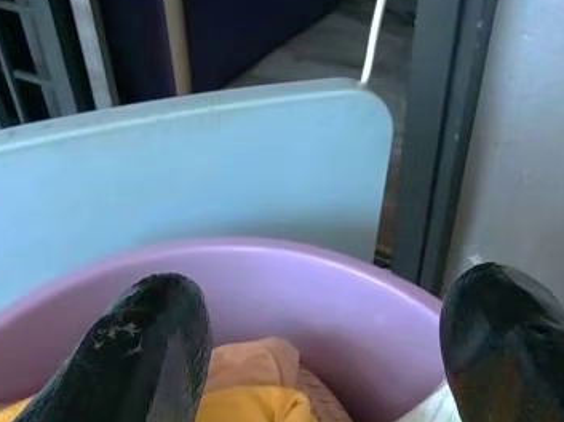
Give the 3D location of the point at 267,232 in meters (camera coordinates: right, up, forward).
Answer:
(-0.011, -0.016, 0.465)

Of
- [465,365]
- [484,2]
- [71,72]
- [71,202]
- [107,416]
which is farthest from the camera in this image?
[71,72]

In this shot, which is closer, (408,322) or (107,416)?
(107,416)

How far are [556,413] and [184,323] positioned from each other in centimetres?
4.7

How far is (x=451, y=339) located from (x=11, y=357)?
12.91 inches

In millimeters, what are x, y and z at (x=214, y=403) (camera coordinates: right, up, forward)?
(-33, -94, 309)

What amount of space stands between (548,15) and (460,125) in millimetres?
151

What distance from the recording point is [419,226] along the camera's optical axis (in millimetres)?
885

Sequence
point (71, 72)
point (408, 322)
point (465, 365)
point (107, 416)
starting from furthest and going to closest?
point (71, 72) → point (408, 322) → point (465, 365) → point (107, 416)

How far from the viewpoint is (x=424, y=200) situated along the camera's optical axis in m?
0.862

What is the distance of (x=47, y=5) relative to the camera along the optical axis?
1085 millimetres

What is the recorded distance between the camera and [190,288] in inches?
3.84

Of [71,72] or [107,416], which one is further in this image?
[71,72]

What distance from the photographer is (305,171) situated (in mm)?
451

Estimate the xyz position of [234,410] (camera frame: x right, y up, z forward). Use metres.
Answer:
(-0.023, -0.096, 0.306)

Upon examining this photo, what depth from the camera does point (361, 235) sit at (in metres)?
0.486

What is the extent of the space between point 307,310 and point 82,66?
96.5 centimetres

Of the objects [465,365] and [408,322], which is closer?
[465,365]

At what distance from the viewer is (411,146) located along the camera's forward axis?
0.833 meters

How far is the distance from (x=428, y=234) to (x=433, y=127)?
16.4cm

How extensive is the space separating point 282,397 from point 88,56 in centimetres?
104.4

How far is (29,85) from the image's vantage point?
4.058 ft

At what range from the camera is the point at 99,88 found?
125.4 cm
